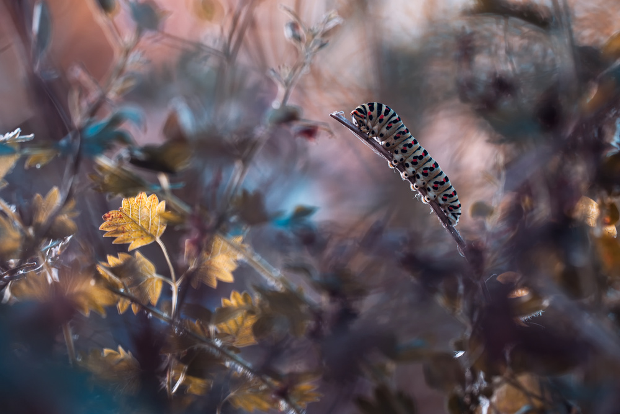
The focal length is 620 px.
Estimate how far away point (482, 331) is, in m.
0.131
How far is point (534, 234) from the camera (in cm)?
16.4
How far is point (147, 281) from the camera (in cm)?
12.8
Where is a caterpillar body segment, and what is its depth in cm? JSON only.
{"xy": [408, 155], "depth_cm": 16.3}
